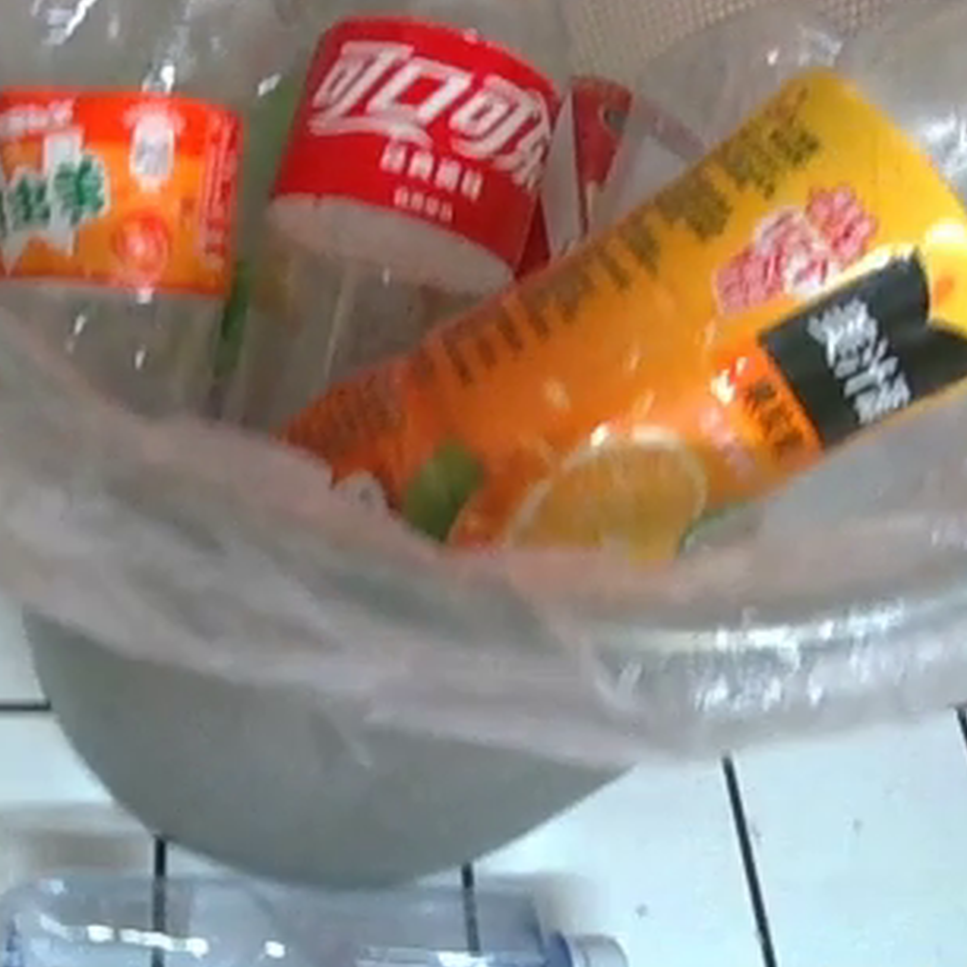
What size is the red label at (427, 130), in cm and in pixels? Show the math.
Real size ~ 5.7 cm
Edges: (305, 93), (541, 165)
Size in pixels = sqrt((541 - 305)**2 + (165 - 93)**2) = 247 px
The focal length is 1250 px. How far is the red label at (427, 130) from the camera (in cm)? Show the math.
Distance = focal length * real size / size in pixels = 1250 * 5.7 / 247 = 28.8 cm
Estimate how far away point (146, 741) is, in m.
0.29
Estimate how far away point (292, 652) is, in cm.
15.5
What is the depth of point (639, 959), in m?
0.40
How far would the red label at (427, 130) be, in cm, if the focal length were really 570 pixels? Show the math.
Distance = focal length * real size / size in pixels = 570 * 5.7 / 247 = 13.2 cm
